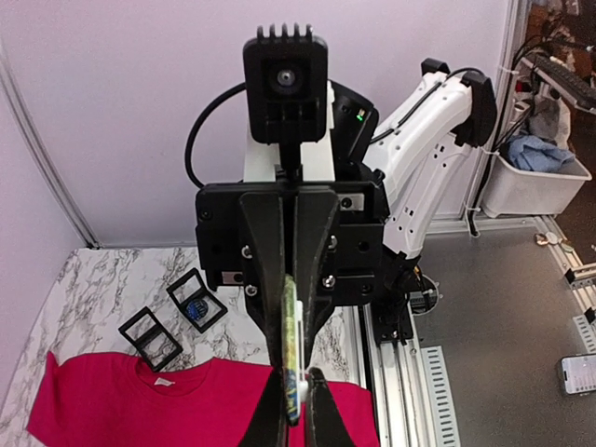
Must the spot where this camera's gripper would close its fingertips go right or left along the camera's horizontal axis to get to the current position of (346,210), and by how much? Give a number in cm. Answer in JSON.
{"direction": "right", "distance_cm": 2.7}

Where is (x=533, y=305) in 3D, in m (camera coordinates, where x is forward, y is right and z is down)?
(0.512, 0.490, 0.180)

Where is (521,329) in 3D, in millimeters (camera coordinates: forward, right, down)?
(483, 437, 214)

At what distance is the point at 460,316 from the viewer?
0.53 meters

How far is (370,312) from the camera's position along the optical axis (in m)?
0.56

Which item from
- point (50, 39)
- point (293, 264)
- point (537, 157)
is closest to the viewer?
point (293, 264)

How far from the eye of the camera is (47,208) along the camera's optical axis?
636mm

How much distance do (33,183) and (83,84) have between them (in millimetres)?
288

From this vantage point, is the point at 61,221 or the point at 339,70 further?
the point at 61,221

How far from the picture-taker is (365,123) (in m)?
0.23

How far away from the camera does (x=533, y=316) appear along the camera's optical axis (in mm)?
496

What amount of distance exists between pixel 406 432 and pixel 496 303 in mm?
315

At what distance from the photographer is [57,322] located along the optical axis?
0.55 meters

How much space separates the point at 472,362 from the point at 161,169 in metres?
0.73

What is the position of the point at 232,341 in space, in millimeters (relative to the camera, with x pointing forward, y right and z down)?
(524, -111, 215)

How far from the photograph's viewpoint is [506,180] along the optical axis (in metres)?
0.61

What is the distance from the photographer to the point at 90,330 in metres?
0.54

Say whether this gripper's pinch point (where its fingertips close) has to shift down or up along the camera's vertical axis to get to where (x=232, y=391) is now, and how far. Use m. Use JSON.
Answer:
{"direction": "down", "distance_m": 0.224}

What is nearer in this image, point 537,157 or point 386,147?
point 386,147

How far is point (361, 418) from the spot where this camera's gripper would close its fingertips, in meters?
0.42

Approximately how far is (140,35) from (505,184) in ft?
2.69

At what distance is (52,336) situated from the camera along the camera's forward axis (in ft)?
1.72

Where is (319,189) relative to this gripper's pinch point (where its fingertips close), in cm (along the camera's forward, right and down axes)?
(6.0, 1.1, -6.7)

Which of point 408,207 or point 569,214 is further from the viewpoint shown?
point 569,214

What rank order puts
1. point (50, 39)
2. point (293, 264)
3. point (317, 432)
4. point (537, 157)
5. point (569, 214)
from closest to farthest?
point (317, 432) → point (293, 264) → point (50, 39) → point (537, 157) → point (569, 214)

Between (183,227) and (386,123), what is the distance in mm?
593

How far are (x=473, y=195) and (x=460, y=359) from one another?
0.38m
